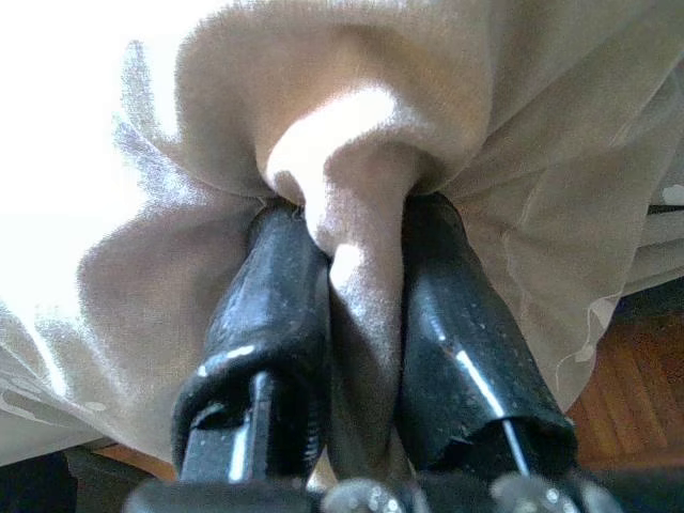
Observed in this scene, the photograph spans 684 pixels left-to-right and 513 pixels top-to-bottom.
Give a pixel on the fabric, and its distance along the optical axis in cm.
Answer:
(359, 322), 5.7 cm

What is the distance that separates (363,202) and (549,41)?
0.124ft

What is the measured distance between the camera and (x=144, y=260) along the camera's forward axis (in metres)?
0.080

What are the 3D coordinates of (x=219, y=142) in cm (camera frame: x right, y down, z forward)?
(-1.8, -1.7, 6.5)

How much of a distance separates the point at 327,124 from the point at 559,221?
0.247ft

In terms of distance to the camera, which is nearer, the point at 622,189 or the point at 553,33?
the point at 553,33

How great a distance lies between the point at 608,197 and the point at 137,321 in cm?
11.1

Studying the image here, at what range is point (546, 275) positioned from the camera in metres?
0.116

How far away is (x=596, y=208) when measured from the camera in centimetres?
10.4

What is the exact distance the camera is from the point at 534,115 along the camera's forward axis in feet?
0.252

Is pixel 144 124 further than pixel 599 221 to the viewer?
No

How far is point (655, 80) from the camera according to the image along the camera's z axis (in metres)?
0.077

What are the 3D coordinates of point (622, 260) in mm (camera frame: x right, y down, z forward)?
(76, 2, 113)

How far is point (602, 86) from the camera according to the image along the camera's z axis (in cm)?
7.6

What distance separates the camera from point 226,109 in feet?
0.201

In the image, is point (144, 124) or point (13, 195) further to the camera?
point (13, 195)

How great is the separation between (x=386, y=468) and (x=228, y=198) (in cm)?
5.2

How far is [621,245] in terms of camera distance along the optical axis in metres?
0.110
